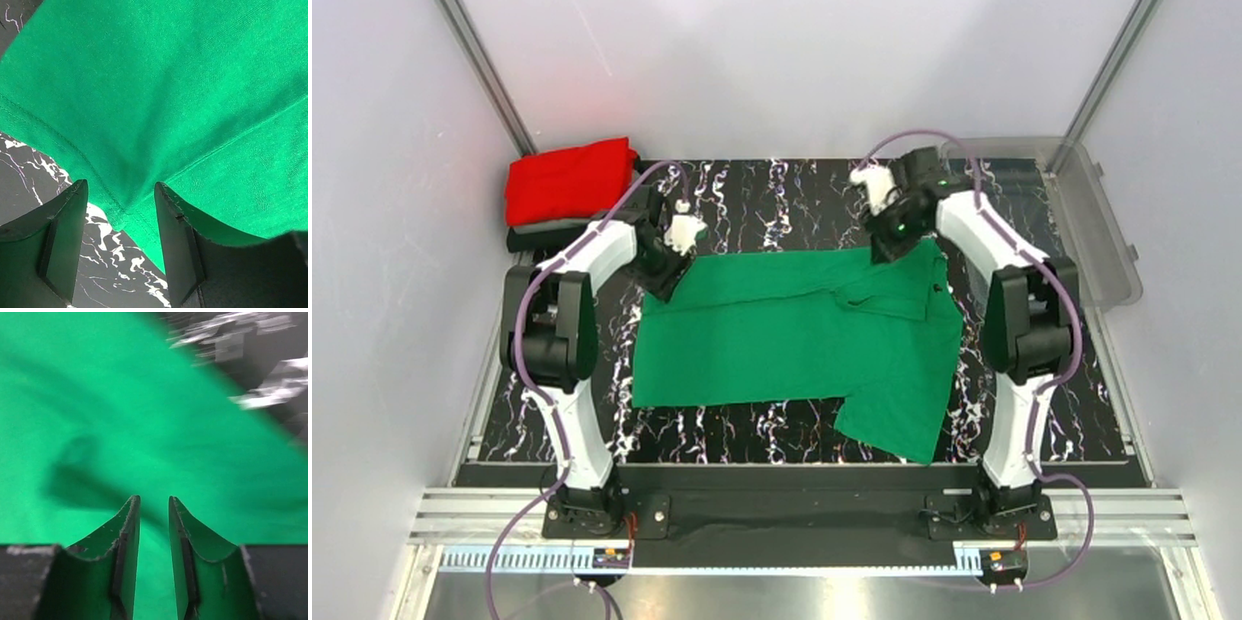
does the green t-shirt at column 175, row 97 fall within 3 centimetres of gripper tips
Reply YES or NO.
NO.
